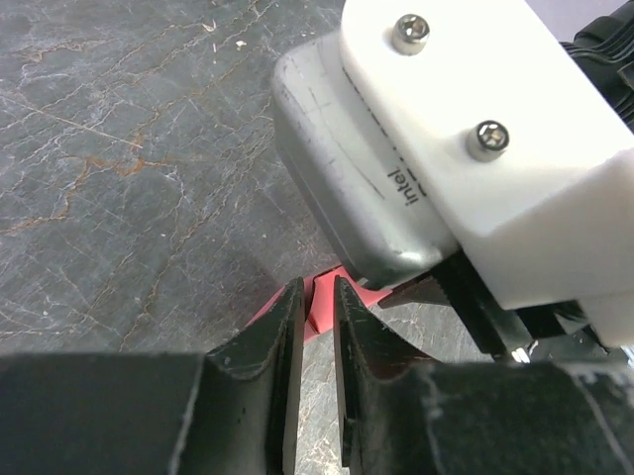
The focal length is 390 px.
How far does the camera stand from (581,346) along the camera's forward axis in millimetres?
326

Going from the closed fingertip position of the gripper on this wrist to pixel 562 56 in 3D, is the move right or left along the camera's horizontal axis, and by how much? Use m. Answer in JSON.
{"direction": "right", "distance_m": 0.039}

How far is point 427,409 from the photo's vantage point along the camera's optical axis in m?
0.03

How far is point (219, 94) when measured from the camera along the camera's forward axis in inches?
10.79

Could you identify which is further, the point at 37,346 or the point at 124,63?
the point at 124,63

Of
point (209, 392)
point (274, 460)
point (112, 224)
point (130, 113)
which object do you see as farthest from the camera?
point (130, 113)

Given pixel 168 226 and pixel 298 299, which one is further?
pixel 168 226

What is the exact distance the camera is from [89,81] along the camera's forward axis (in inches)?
9.16

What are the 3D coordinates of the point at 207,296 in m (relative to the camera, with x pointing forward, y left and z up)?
(0.228, 0.068, -0.034)

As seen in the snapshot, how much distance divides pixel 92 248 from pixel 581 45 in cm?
22.9

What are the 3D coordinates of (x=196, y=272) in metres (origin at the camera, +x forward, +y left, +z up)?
(0.229, 0.075, -0.020)

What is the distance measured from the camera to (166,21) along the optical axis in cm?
27.2

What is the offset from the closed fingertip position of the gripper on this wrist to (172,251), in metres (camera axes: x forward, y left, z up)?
(0.077, 0.085, 0.012)

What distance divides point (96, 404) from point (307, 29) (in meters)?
0.36

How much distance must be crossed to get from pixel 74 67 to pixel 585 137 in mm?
271

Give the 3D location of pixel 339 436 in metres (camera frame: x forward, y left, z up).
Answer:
(0.239, -0.010, -0.123)

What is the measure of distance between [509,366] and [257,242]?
228 mm

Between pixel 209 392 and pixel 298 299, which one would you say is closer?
pixel 209 392

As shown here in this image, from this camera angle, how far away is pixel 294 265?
261 mm

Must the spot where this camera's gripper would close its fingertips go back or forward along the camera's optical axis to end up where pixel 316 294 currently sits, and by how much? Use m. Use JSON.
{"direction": "forward", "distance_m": 0.020}

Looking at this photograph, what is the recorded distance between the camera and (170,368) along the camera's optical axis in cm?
3.3

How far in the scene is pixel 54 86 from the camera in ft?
0.73

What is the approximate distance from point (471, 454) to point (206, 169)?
24.7 cm

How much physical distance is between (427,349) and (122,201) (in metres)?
0.23

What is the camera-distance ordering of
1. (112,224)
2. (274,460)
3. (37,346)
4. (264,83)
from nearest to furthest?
(274,460) → (37,346) → (112,224) → (264,83)

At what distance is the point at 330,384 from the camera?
24.7cm

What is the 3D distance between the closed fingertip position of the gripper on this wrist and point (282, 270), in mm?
109
